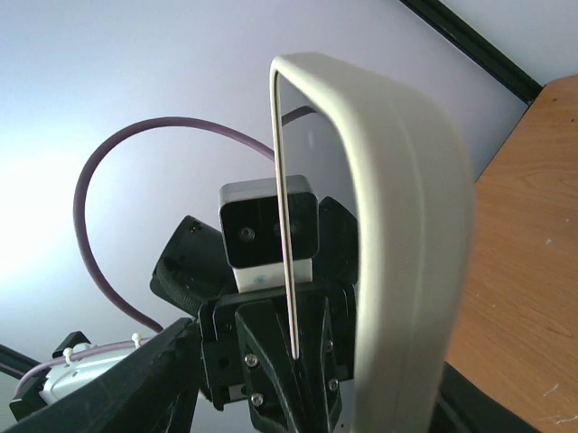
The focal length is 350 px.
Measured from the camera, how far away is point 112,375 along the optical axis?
74mm

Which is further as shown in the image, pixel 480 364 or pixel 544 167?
pixel 544 167

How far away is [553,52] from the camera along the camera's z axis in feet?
1.917

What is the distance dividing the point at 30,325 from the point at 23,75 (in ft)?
1.519

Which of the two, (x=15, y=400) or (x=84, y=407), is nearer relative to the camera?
(x=84, y=407)

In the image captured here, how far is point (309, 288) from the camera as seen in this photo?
0.190 metres

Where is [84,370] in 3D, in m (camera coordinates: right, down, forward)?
(-0.211, 0.161, 0.362)

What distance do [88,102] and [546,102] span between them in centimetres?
80.3

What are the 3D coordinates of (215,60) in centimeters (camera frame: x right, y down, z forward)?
(-13.2, -27.7, 63.3)

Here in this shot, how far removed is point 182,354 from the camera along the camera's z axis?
88 mm

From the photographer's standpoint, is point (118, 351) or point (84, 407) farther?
point (118, 351)

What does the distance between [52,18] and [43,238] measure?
0.382 meters

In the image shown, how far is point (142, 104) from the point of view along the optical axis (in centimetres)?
62.8

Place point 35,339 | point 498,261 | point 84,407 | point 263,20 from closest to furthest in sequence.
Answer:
point 84,407 → point 498,261 → point 263,20 → point 35,339

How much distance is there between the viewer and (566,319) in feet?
1.239

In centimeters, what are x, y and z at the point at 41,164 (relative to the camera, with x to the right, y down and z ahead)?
(-44.0, -9.0, 62.3)

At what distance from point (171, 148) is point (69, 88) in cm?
19.4

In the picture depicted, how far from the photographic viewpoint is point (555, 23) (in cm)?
52.9

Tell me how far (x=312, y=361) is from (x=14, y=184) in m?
0.698

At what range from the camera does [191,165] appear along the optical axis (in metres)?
0.664

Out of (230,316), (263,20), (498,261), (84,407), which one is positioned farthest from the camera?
(263,20)

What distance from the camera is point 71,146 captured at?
624 millimetres

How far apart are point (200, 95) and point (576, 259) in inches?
24.03
